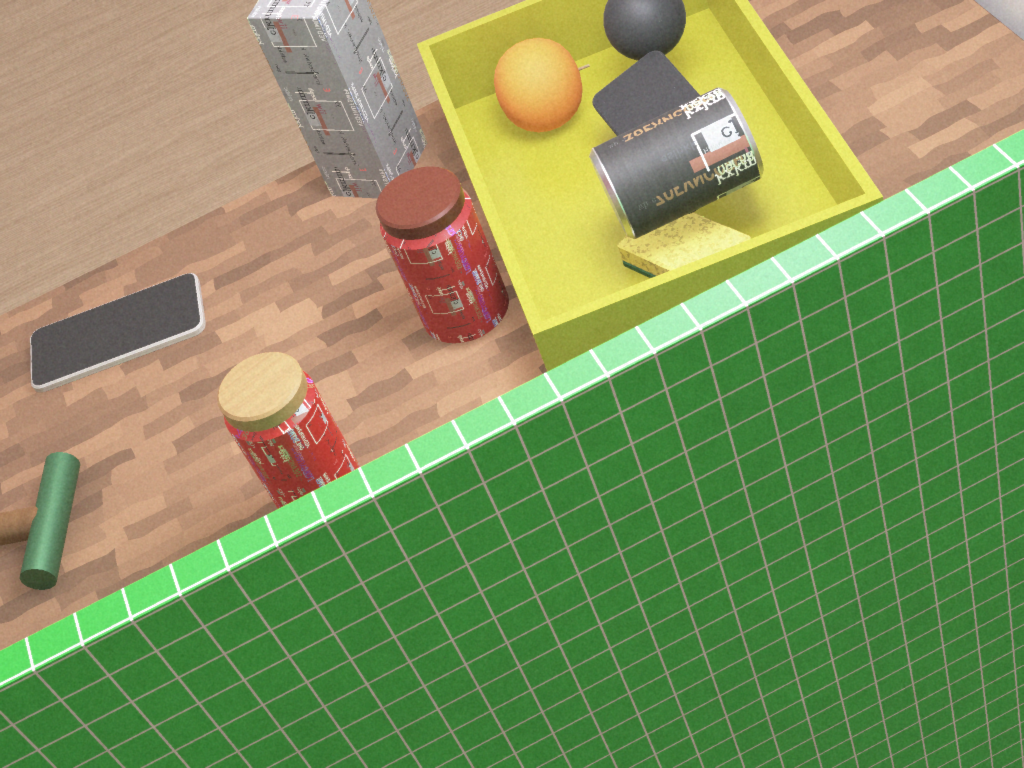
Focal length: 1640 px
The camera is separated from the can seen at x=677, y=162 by 1.17 metres.
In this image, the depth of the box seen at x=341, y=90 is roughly 1.31 metres.
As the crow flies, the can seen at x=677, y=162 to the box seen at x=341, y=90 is 0.30 metres.
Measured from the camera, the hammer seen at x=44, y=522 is 1.22 metres away.
